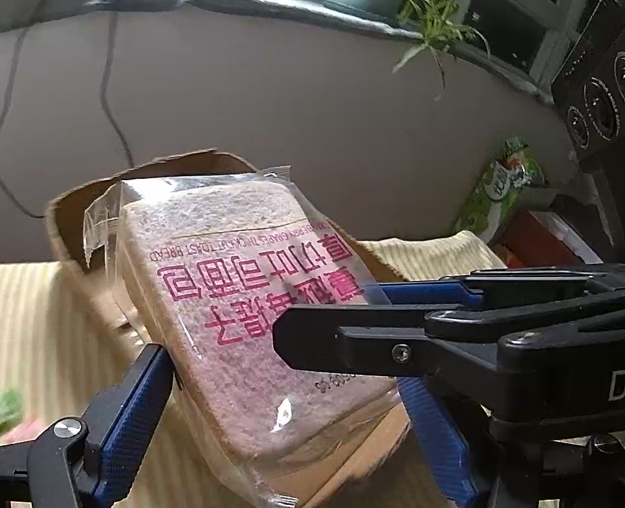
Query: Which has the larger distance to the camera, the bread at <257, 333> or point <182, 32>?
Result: point <182, 32>
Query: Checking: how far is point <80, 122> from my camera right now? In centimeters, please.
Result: approx. 45.9cm
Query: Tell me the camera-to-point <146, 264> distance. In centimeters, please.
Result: approx. 11.2cm
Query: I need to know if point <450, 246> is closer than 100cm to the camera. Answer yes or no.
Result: yes
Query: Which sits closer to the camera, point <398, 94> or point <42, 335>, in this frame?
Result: point <42, 335>
